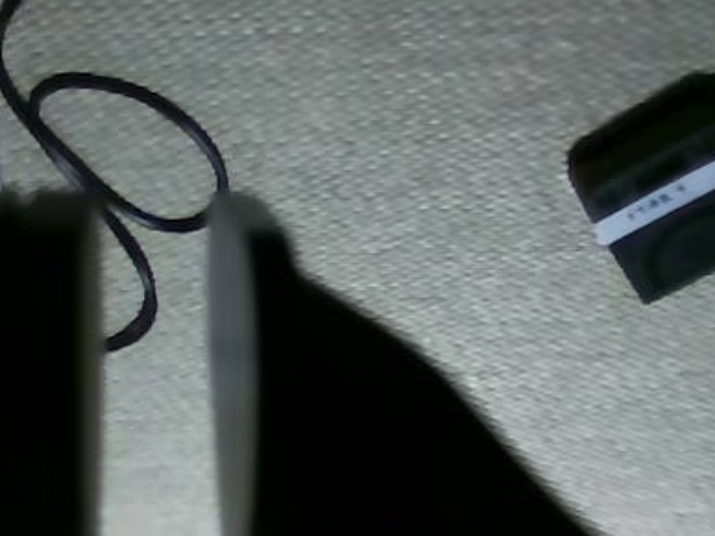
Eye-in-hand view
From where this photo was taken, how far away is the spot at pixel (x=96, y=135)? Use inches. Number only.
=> 25.8
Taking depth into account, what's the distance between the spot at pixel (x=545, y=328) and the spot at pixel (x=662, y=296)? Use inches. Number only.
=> 3.3
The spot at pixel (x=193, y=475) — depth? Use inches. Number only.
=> 32.7
